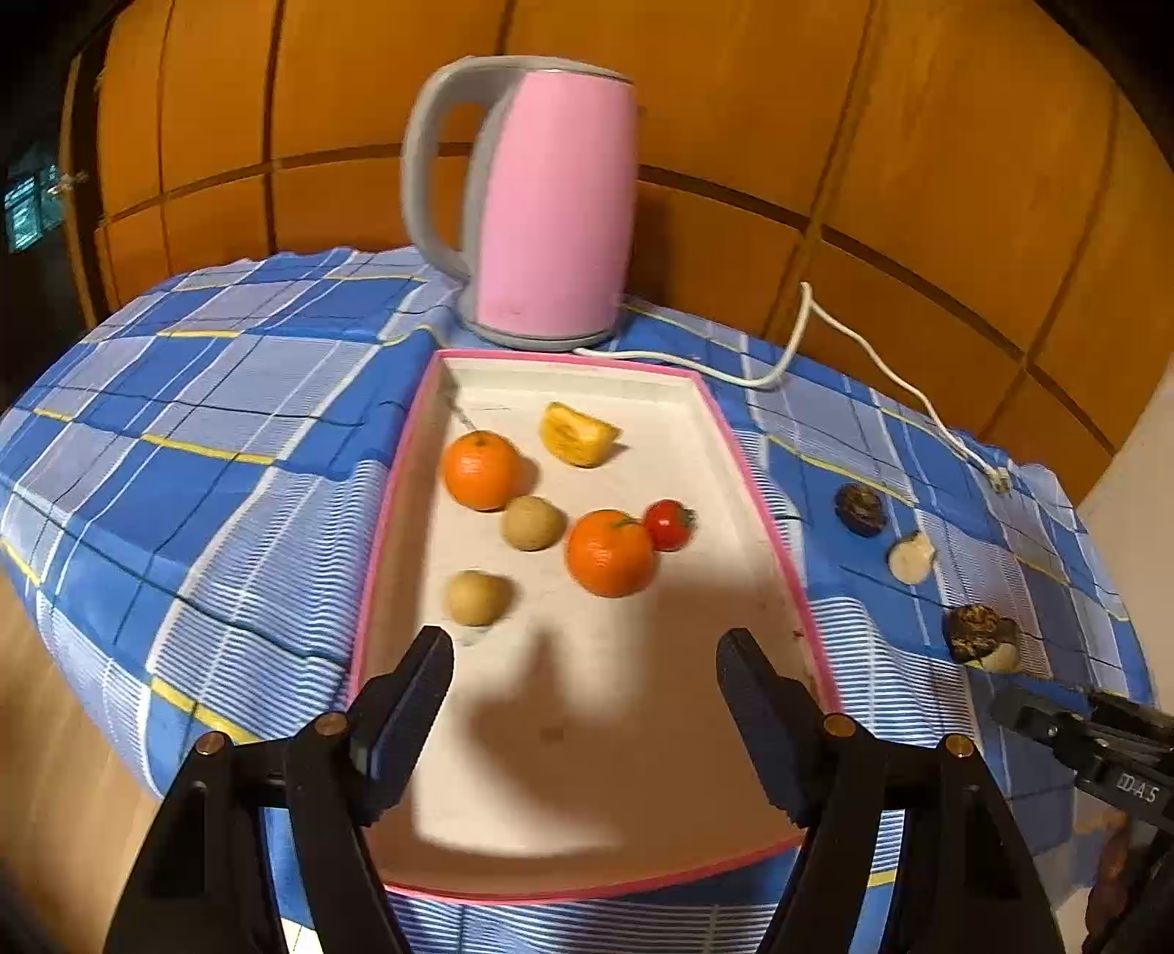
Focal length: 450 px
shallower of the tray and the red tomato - The tray.
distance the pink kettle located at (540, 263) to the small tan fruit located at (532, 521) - 212 mm.
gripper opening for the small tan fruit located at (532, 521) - 31 mm.
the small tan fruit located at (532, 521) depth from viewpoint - 207 mm.
